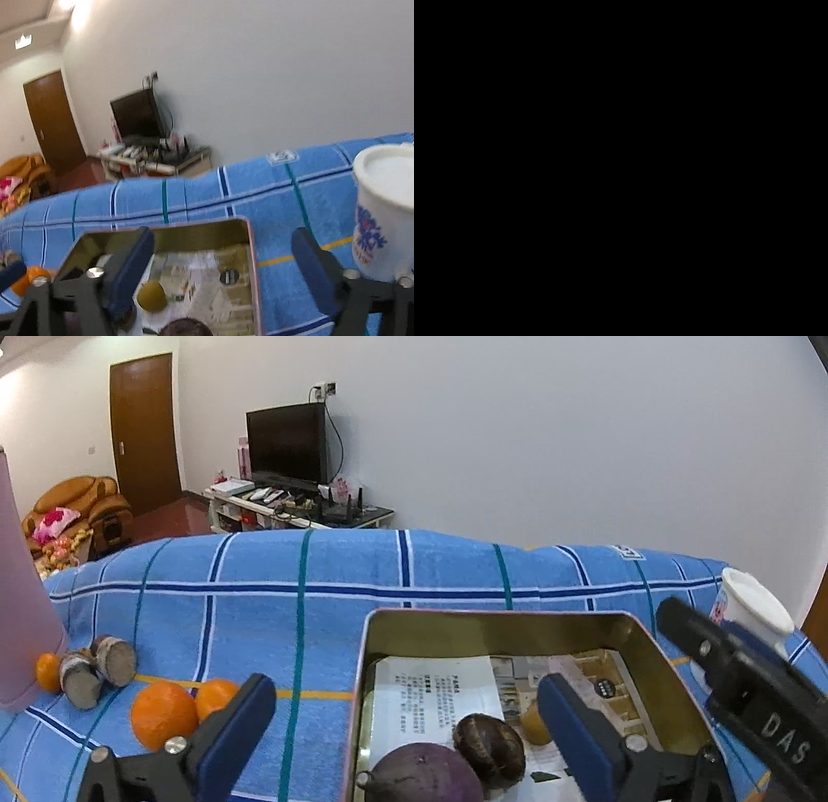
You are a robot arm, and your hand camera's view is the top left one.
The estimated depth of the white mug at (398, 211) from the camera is 0.3 ft.
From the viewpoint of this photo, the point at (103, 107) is 8.3 ft away.
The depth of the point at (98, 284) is 0.2 ft.
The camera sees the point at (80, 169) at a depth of 11.8 ft.
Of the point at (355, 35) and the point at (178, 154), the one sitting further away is the point at (178, 154).
